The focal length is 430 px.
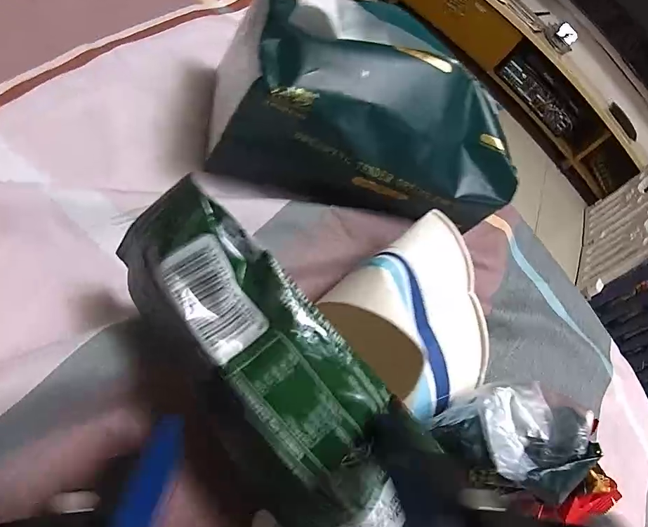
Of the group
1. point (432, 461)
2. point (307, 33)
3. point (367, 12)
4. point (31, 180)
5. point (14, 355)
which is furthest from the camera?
point (367, 12)

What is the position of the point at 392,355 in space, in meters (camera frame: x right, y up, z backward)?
(0.024, -0.031, -0.147)

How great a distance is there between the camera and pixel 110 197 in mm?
167

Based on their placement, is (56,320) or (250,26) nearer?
(56,320)

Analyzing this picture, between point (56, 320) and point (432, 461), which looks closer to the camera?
point (432, 461)

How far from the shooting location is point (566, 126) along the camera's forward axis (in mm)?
1808

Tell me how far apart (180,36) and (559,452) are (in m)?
0.31

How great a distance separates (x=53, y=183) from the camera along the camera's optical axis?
0.520 ft

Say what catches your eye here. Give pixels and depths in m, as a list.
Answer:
- green foil wrapper [272, 357]: 0.113 m
- paper cup [427, 308]: 0.177 m
- dark green tissue pack [356, 132]: 0.186 m
- red wrapper [574, 499]: 0.171 m

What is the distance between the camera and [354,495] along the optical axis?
0.11 metres

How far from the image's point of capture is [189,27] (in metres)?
0.26

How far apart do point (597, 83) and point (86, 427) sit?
260.2 cm

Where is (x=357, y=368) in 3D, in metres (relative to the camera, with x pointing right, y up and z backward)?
(0.010, -0.029, -0.119)

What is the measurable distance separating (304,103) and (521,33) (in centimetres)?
197.7

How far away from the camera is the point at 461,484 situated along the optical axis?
81mm

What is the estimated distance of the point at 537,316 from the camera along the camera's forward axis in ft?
0.94

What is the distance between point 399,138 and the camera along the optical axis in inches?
7.70
